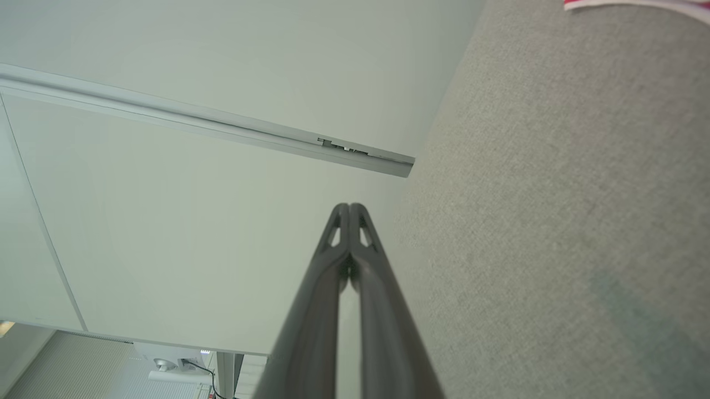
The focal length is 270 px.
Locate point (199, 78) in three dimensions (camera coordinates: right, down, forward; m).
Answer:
(-0.347, -0.269, 0.611)

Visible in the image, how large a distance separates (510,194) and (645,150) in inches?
3.16

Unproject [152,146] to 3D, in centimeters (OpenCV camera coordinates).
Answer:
(-51.4, -13.0, 68.9)

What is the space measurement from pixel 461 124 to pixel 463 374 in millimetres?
230

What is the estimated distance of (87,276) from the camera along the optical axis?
940 millimetres

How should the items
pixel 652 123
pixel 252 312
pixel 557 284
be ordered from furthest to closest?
pixel 252 312 > pixel 557 284 > pixel 652 123

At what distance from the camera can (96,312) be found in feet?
3.429

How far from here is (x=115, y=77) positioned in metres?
0.608

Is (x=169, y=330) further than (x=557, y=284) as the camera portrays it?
Yes

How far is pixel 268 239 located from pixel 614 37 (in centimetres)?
84.8

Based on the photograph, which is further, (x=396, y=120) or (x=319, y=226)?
(x=319, y=226)

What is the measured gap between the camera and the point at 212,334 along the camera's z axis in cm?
112.8

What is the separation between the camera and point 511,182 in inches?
7.60

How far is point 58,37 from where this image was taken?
55.6cm

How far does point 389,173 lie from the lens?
2.387 feet

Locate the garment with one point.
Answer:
(665, 3)

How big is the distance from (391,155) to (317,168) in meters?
0.199

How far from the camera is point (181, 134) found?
2.208ft
